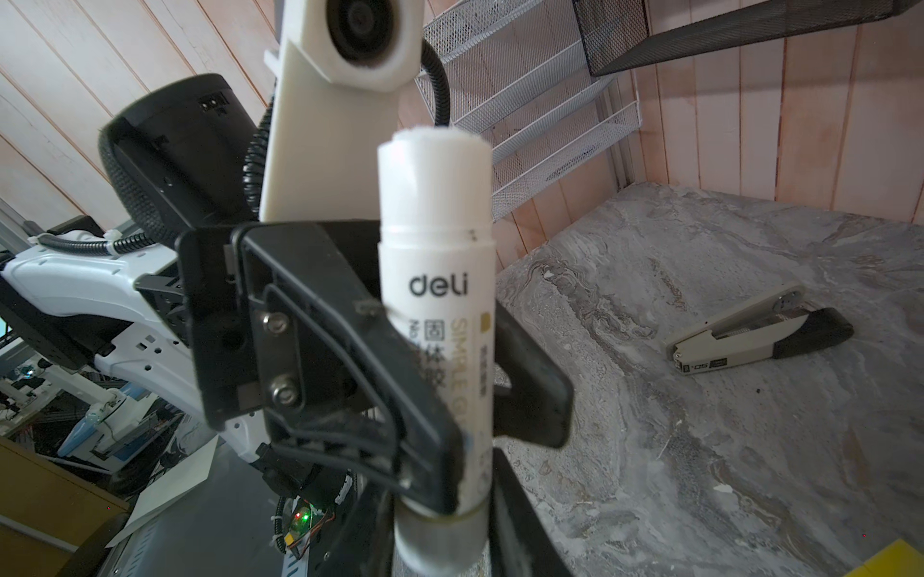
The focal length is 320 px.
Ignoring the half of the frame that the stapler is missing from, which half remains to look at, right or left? Right.
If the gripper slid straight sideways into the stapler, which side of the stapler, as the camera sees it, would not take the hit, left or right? Right.
